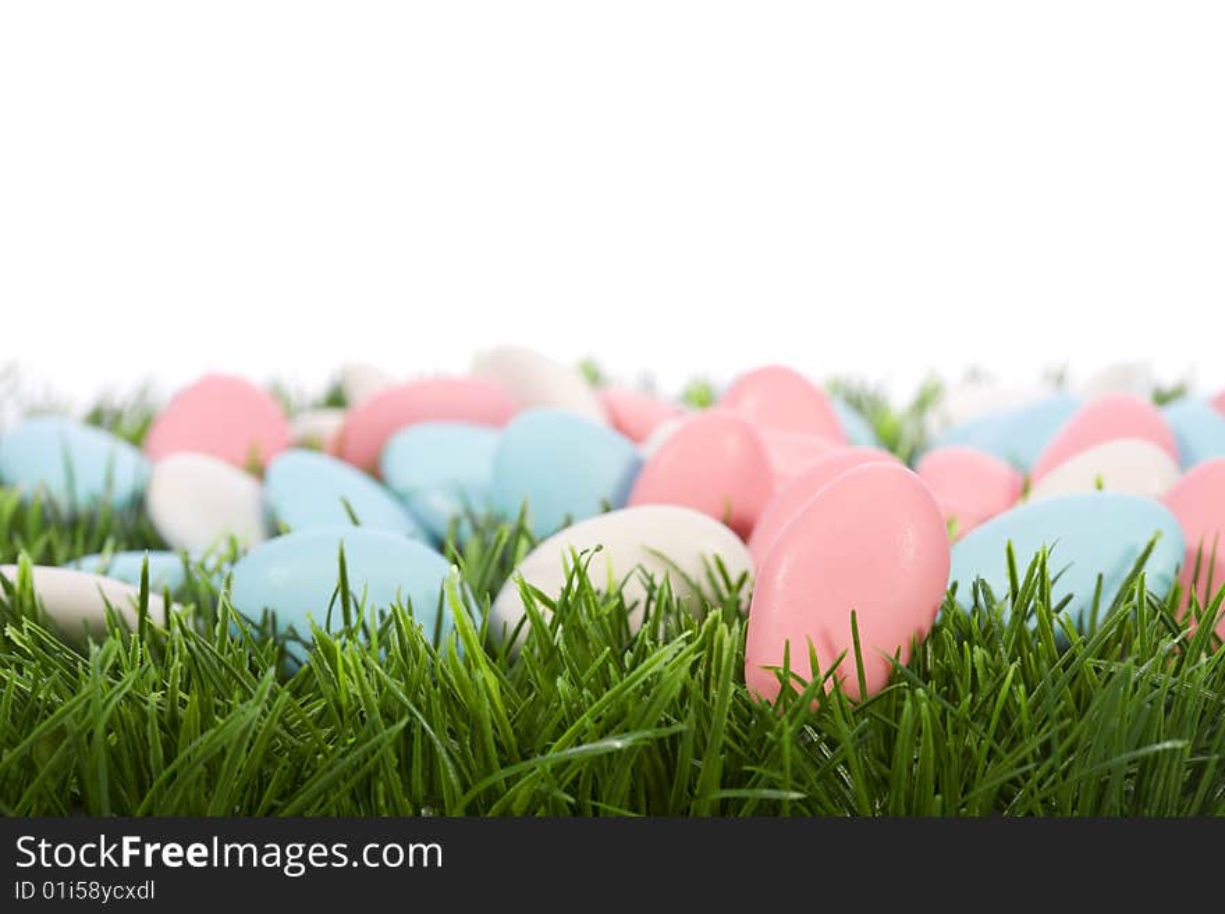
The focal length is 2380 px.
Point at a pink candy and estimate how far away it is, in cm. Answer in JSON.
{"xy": [845, 578], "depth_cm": 25.0}
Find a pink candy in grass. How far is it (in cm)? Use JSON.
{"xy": [220, 423], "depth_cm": 39.1}
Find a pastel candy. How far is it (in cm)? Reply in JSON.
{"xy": [625, 558], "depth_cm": 28.1}
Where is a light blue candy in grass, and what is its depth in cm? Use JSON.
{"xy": [1073, 548], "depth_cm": 27.7}
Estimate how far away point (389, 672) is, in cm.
24.6
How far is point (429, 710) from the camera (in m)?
0.237
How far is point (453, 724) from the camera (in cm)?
23.8
